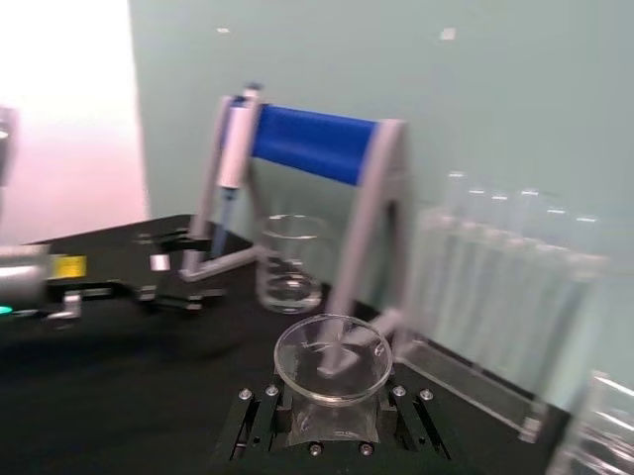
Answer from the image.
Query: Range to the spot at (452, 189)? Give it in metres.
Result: Maybe 0.402 metres.
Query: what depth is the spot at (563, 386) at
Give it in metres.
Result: 0.401 metres.
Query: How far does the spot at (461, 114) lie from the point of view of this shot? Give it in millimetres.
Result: About 411 millimetres from the camera.
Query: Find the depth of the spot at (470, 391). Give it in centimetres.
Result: The camera is 41.6 centimetres from the spot at (470, 391).
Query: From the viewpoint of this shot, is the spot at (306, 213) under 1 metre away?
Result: Yes.
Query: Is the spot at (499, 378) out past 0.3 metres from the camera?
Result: Yes.
